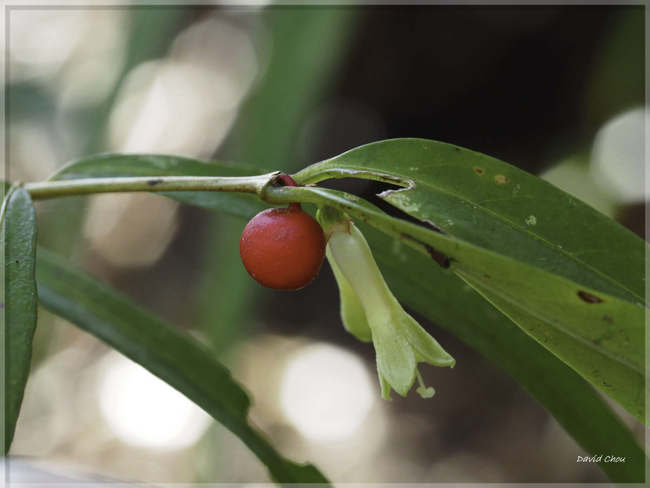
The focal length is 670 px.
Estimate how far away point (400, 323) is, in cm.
5.1
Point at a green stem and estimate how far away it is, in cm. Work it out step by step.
Location: (151, 185)
Endpoints: (26, 188), (274, 179)
Size in the image = √((274 - 26)² + (188 - 179)²) = 248 px
Actual size ≈ 1.9 cm
Depth = focal length · actual size / size in the image = 670 · 1.9 / 248 = 5.1 cm
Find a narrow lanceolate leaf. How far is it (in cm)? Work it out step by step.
Location: (524, 299)
Endpoints: (269, 186), (641, 363)
Size in the image = √((641 - 269)² + (363 - 186)²) = 412 px
Actual size ≈ 2.6 cm
Depth = focal length · actual size / size in the image = 670 · 2.6 / 412 = 4.2 cm
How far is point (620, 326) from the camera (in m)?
0.041
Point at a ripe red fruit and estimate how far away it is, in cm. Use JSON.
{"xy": [282, 248], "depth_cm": 4.8}
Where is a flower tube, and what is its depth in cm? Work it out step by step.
Location: (377, 309)
Endpoints: (322, 208), (426, 397)
Size in the image = √((426 - 322)² + (397 - 208)²) = 216 px
Actual size ≈ 1.6 cm
Depth = focal length · actual size / size in the image = 670 · 1.6 / 216 = 5.0 cm
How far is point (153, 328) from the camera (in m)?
0.075
